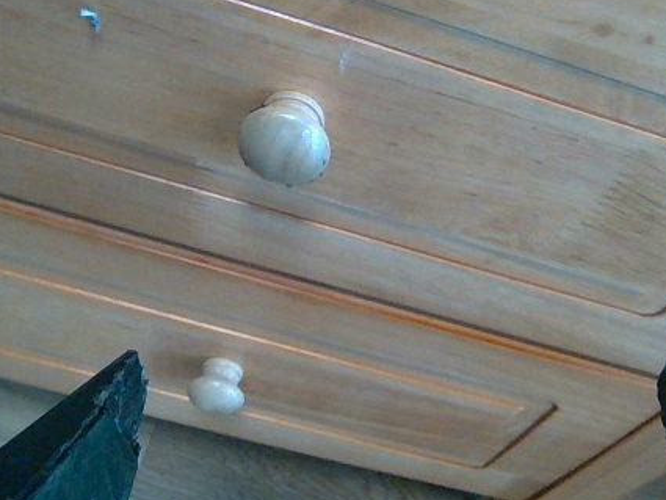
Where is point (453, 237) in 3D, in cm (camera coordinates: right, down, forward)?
(4.0, -0.4, 20.8)

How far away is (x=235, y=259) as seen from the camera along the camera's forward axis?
23.2 cm

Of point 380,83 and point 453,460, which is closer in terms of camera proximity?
point 380,83

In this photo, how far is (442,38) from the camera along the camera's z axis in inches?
6.17

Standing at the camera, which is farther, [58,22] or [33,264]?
[33,264]

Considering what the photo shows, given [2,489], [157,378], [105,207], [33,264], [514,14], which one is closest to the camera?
[2,489]

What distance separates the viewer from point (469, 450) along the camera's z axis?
32.2 cm

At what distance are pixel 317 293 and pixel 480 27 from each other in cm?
12.1

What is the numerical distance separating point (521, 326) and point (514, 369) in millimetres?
29

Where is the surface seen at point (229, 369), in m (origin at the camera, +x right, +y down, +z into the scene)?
(-0.047, 0.054, 0.284)

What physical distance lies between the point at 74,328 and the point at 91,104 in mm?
133

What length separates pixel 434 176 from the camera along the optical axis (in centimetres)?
19.0

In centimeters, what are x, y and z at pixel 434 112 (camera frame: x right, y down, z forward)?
(2.8, -3.9, 17.3)

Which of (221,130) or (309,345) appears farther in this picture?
(309,345)

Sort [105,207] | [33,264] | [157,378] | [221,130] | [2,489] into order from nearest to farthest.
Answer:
1. [2,489]
2. [221,130]
3. [105,207]
4. [33,264]
5. [157,378]

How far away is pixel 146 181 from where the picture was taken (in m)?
0.208

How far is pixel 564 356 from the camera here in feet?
0.819

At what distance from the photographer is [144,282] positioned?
250 millimetres

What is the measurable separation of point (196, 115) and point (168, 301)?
9.9 cm

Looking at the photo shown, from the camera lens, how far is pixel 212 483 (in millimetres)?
437

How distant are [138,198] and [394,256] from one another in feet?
0.297

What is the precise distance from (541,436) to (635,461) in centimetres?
5.0

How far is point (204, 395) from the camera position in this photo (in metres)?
0.277
